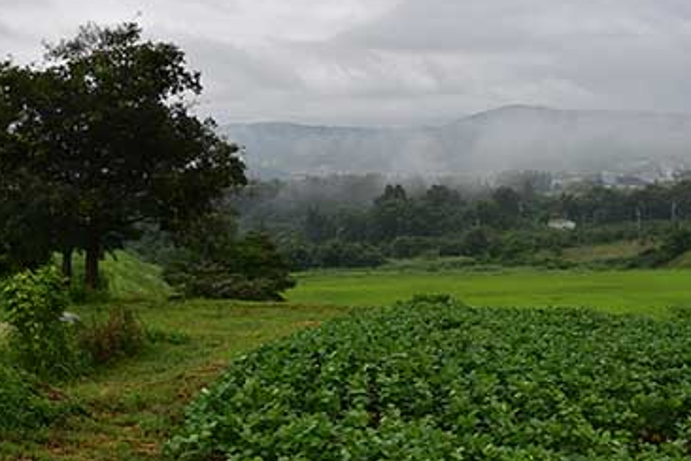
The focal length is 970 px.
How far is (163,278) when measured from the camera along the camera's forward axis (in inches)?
1675

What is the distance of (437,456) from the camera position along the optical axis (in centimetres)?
816

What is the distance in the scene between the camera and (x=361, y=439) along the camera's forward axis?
28.6 ft

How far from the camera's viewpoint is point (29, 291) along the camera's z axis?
14900 millimetres

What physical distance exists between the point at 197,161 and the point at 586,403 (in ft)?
61.7

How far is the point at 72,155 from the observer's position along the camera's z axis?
27292 mm

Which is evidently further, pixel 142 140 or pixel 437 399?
pixel 142 140

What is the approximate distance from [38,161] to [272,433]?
1927 centimetres

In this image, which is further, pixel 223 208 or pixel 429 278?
pixel 429 278

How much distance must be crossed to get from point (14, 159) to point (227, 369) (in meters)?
14.5

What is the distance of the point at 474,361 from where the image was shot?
1291 centimetres

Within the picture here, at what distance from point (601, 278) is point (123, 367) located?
41.5 metres

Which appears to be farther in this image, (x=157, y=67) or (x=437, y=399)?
(x=157, y=67)

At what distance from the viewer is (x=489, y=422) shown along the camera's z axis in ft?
31.9

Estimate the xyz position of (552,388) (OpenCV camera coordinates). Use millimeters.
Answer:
(2468, 1885, 11410)

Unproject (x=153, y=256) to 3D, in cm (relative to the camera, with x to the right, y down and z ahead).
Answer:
(-1485, 196, 7821)

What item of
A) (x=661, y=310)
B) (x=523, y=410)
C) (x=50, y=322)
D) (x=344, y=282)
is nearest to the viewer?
(x=523, y=410)

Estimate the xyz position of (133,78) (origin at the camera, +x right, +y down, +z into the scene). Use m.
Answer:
(-5.66, -4.10, 26.75)

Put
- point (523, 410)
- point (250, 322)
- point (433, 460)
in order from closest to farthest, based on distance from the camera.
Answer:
1. point (433, 460)
2. point (523, 410)
3. point (250, 322)

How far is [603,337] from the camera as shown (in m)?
15.8

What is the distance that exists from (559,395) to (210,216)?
19960 mm

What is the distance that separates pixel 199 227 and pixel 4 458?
20.4 metres

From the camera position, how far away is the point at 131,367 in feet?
52.9
